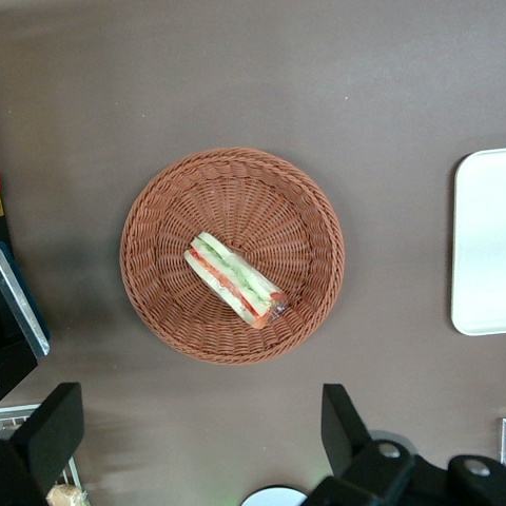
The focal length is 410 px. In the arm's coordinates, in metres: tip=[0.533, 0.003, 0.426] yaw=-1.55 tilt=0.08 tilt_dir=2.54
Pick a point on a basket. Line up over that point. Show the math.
Basket: at (244, 195)
Going straight down, the gripper lands at: (239, 228)
Gap right in the image ~ 0.007 m
Gap up in the image ~ 0.045 m
Image right, in the arm's axes = (cos(yaw), sin(yaw)) = (cos(-1.55), sin(-1.55)) = (0.021, -1.000)
Image up, in the arm's axes = (-sin(yaw), cos(yaw)) = (1.000, 0.021)
Move = gap right * image right + gap up * image up = 0.007 * (0.021, -1.000) + 0.045 * (1.000, 0.021) = (0.045, -0.006) m
Goal = tip + move = (0.533, 0.003) + (0.045, -0.006) = (0.578, -0.003) m
Length of the move = sqrt(0.045**2 + (-0.006)**2) = 0.045 m
Already lined up (within 0.02 m)? 0.045 >= 0.02, so no
